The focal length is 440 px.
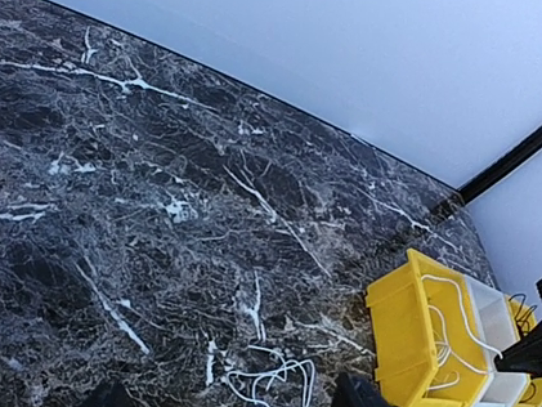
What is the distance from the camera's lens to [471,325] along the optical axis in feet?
1.587

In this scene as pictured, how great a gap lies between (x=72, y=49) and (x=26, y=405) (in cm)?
36.0

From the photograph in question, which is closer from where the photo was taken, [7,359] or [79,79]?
[7,359]

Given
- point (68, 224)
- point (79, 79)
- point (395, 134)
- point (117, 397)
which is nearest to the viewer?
point (117, 397)

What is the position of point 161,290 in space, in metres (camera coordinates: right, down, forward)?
(-0.086, 0.070, 0.342)

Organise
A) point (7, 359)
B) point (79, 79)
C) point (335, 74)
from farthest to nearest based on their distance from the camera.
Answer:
point (335, 74) > point (79, 79) > point (7, 359)

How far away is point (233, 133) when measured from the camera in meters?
0.520

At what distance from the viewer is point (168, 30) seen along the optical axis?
542 millimetres

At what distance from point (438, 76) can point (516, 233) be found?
426 millimetres

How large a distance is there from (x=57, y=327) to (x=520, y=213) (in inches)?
36.75

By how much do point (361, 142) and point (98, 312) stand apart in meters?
0.549

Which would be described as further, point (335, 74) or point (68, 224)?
point (335, 74)

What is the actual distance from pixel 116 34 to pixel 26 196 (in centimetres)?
26.8

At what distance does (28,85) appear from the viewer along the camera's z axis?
14.15 inches

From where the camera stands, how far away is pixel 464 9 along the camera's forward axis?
0.587 meters

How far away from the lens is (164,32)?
1.781 feet

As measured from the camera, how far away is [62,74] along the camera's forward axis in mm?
393

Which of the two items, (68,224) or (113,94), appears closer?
(68,224)

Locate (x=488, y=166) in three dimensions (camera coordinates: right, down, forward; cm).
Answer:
(50.2, -7.5, 93.4)

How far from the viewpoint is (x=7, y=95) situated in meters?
0.337

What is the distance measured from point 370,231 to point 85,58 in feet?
1.374

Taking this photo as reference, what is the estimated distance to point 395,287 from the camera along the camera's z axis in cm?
47.7

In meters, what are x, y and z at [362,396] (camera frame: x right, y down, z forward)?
(0.019, 0.040, 0.085)
